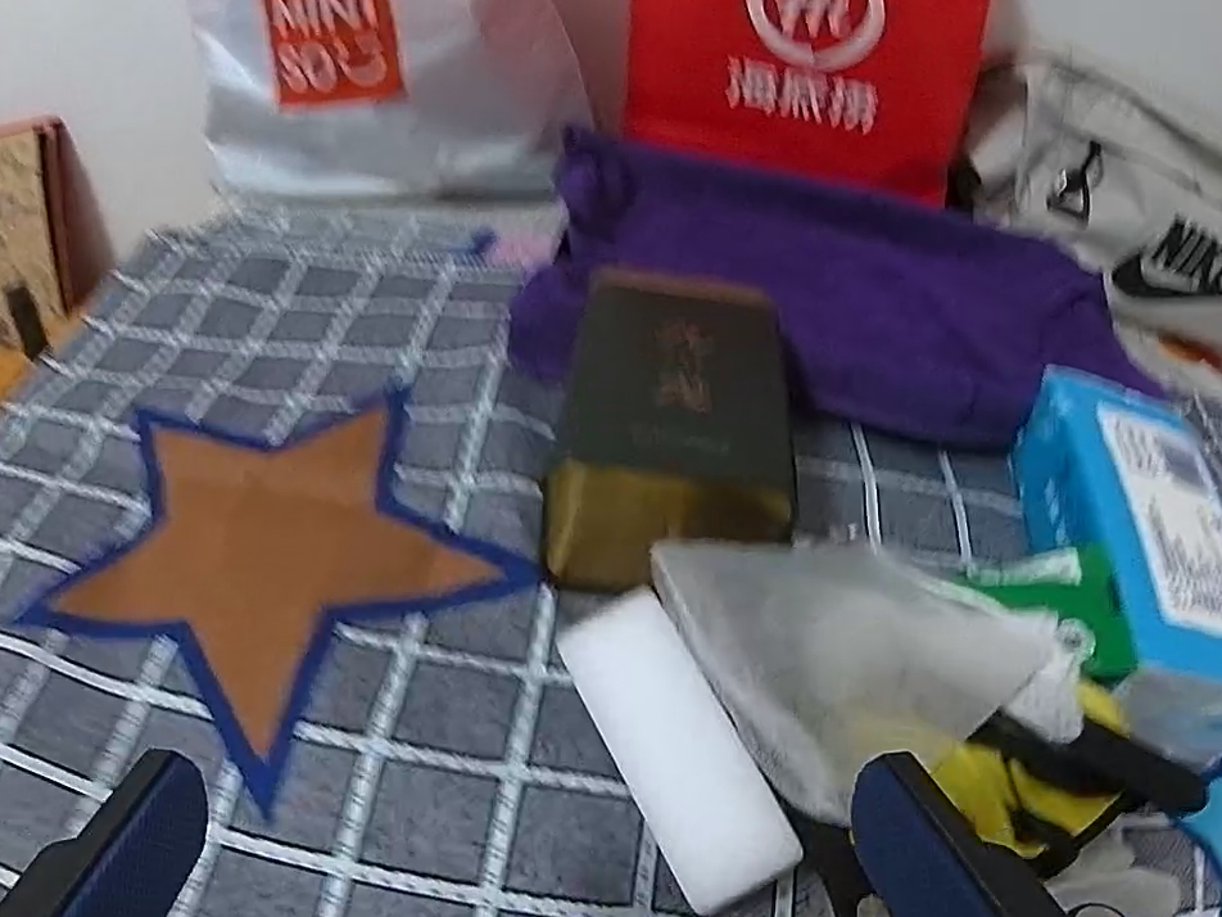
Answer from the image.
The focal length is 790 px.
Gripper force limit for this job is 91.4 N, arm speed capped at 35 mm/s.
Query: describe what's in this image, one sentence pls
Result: A gripper's view of a grey checked cloth with an orange-brown star outlined in blue, a dark box, a white block, a purple cloth and assorted packaging, with shopping bags along the back.
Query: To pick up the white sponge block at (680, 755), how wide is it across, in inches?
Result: Measured across, the white sponge block at (680, 755) comes to 1.1 inches.
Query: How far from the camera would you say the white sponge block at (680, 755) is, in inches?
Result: Relative to the camera, the white sponge block at (680, 755) sits at a depth of 6.9 inches.
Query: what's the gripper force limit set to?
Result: 91.4 N
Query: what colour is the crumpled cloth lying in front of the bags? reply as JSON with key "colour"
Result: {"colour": "purple"}
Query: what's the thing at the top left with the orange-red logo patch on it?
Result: silver Miniso bag
